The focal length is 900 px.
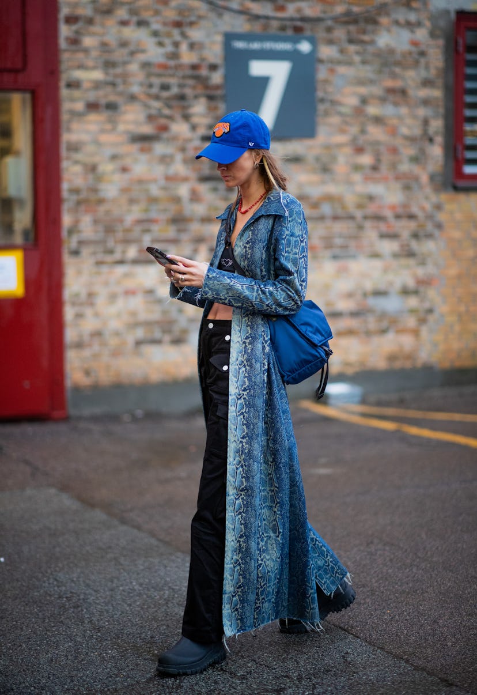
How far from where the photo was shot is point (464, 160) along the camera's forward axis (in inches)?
370

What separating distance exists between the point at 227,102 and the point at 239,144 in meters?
5.14

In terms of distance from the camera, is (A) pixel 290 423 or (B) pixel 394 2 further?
(B) pixel 394 2

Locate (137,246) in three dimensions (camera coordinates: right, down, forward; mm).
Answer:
(-926, -921, 8242)

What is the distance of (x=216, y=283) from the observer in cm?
337

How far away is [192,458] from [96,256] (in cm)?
226

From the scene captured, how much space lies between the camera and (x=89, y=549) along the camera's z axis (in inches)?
191

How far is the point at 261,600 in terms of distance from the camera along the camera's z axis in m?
3.44

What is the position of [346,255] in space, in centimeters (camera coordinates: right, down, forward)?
(107, -91, 894)

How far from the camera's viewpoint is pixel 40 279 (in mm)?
7922

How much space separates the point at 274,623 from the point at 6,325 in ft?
15.3

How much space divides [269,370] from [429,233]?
20.3 feet

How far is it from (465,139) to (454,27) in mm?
1118

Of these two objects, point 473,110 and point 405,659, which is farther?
point 473,110

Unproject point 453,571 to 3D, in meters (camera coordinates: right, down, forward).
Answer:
(1.06, 1.11, 4.45)

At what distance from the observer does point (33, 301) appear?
7902 millimetres

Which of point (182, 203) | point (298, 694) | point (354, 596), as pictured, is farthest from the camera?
point (182, 203)

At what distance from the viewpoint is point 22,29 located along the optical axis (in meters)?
7.67

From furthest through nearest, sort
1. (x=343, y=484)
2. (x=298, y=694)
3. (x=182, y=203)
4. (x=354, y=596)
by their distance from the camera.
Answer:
(x=182, y=203), (x=343, y=484), (x=354, y=596), (x=298, y=694)

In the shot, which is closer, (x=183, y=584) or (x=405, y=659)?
(x=405, y=659)

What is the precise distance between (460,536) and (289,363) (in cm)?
207

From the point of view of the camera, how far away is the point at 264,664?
11.4ft

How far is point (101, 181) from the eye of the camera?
807cm
